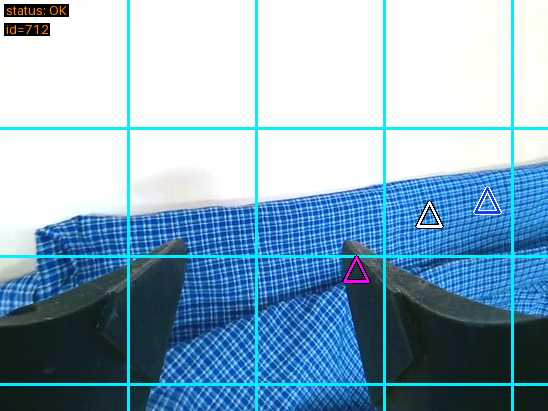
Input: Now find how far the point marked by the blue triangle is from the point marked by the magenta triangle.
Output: 24.8 centimetres
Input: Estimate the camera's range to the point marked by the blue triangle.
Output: 30.8 centimetres
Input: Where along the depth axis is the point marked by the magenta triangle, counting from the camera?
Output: 12.6 centimetres
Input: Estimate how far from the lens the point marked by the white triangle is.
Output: 28.8 centimetres
